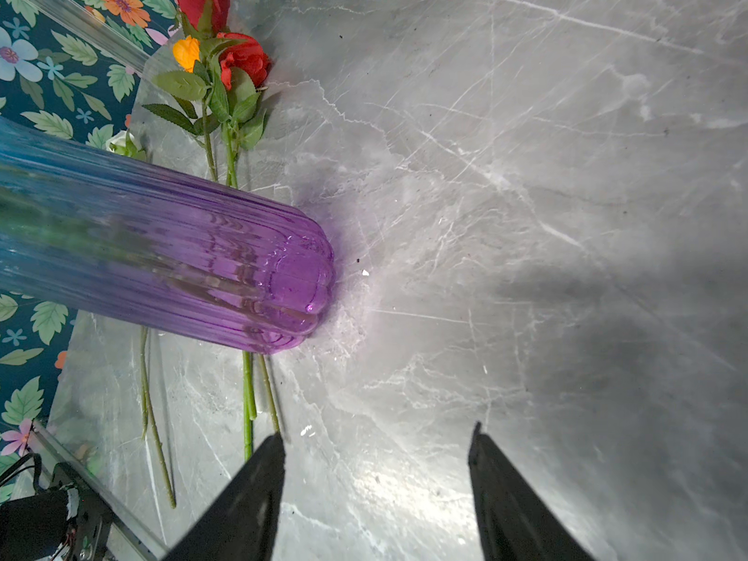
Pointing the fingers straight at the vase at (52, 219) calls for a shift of 14.8 cm to the left and 4.2 cm up.
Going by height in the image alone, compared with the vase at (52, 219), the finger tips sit lower.
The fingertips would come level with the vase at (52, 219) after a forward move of 8.1 cm.
